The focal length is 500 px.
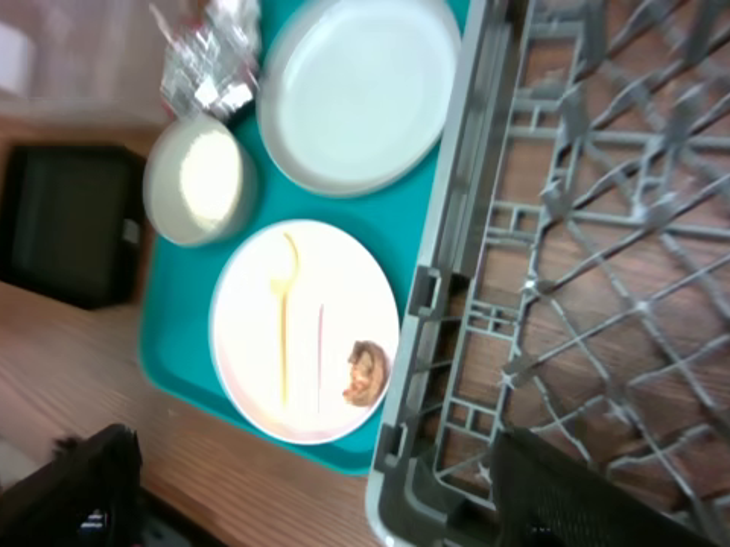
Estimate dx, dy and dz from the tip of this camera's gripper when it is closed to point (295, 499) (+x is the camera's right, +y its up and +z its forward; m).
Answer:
(-0.051, -0.163, 0.331)

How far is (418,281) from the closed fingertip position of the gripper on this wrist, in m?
0.20

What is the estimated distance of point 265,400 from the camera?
17.49 inches

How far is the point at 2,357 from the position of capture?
2.136 feet

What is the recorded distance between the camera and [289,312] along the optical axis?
0.44 m

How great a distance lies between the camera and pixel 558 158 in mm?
345

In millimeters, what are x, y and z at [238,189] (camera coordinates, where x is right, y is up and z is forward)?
(-111, 74, 421)

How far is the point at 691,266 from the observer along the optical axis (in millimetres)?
314

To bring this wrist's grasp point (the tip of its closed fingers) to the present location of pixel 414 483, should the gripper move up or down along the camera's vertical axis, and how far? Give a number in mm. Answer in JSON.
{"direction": "down", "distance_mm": 103}

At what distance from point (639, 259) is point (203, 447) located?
0.41 meters

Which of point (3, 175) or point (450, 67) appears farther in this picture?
point (3, 175)

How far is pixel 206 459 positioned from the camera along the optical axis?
0.47 meters

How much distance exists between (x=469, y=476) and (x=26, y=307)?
2.007ft

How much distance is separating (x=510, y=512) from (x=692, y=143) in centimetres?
30.5

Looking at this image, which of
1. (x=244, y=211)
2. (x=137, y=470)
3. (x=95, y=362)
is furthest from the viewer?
(x=95, y=362)

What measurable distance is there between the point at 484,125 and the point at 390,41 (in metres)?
0.15

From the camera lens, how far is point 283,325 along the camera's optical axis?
0.44m

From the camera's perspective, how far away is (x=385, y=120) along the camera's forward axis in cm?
41.2

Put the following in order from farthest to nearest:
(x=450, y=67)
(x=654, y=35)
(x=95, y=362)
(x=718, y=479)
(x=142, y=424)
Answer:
1. (x=95, y=362)
2. (x=142, y=424)
3. (x=450, y=67)
4. (x=654, y=35)
5. (x=718, y=479)

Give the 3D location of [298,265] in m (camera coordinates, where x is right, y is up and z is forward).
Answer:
(-0.060, 0.007, 0.438)

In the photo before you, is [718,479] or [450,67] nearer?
[718,479]

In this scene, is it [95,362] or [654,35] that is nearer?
[654,35]

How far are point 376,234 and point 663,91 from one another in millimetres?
213

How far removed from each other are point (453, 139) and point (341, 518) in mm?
311

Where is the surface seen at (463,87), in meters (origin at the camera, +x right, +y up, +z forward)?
(0.055, 0.105, 0.285)

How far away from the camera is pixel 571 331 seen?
1.111 ft

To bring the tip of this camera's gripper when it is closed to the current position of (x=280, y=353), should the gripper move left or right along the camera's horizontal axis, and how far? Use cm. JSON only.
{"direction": "left", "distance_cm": 6.7}
